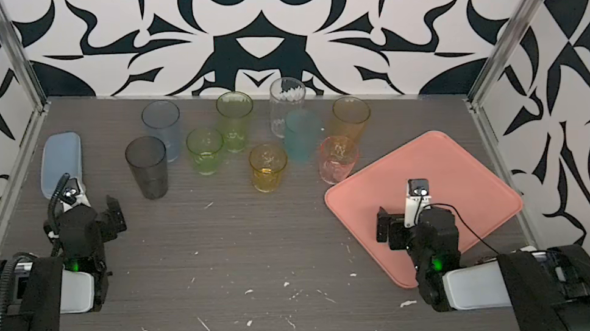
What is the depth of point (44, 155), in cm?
109.3
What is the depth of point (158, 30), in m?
1.119
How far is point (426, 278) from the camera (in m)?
0.746
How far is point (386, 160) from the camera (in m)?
1.104
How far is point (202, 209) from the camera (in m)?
1.034
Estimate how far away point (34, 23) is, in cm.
110.8
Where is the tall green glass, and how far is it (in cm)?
(234, 108), 103.9 cm
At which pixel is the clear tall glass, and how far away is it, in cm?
(286, 93), 118.5 cm
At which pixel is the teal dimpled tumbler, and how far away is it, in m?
(303, 132), 1.069 m
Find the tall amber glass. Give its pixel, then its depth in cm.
(350, 115), 102.3 cm
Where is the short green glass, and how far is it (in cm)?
(201, 140), 102.8 cm
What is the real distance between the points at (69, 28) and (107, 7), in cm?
12.3
